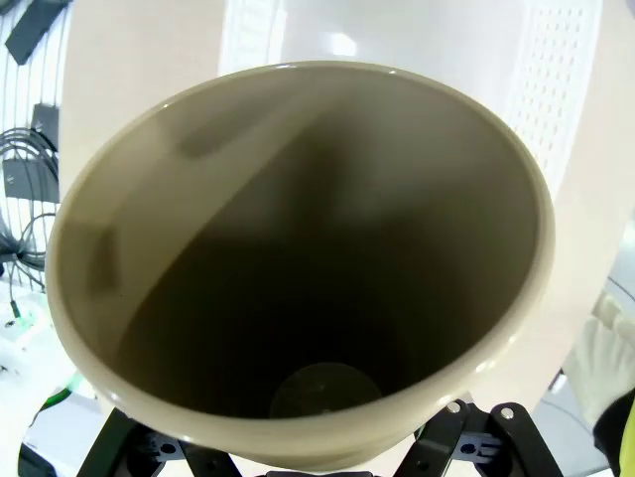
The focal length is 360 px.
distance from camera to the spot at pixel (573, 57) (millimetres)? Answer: Roughly 175 millimetres from the viewpoint.
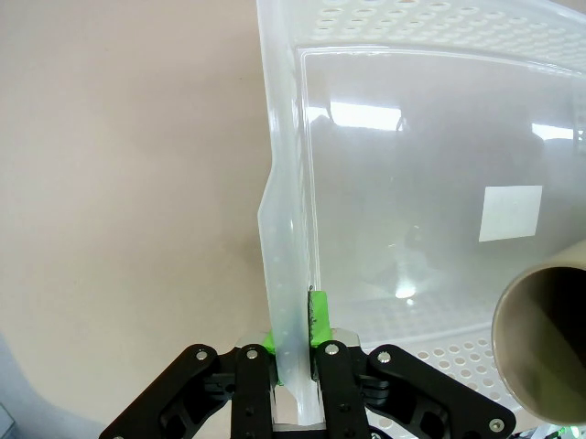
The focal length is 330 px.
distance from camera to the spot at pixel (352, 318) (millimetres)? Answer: Roughly 238 millimetres from the viewpoint.
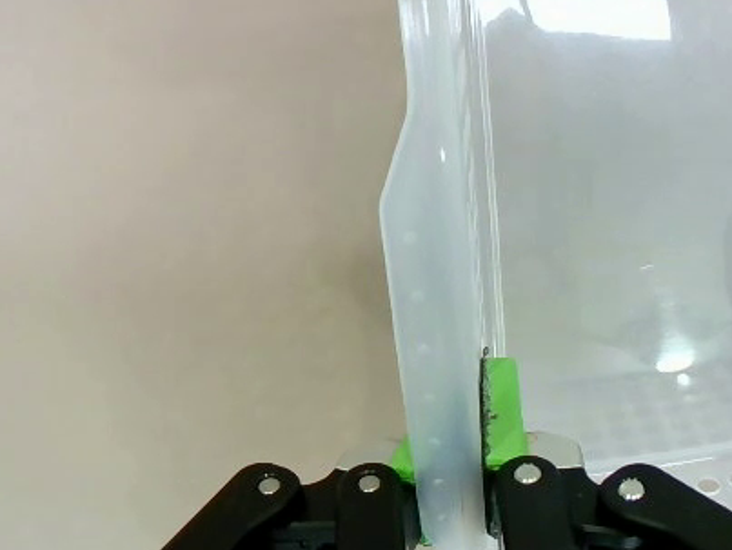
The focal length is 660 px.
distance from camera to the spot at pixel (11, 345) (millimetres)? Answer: Roughly 277 millimetres from the viewpoint.
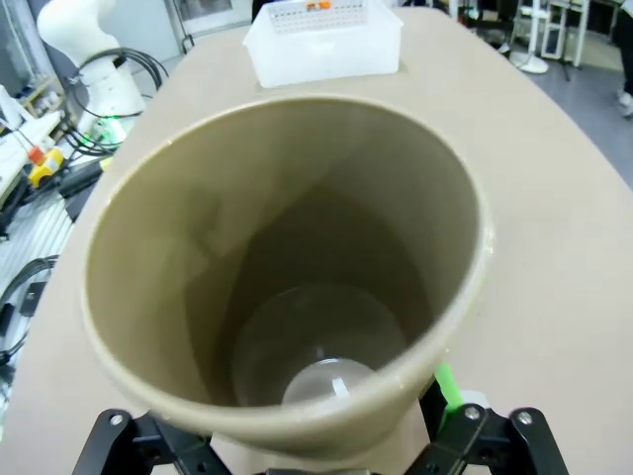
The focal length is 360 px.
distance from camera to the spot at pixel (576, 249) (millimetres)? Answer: Roughly 229 millimetres from the viewpoint.
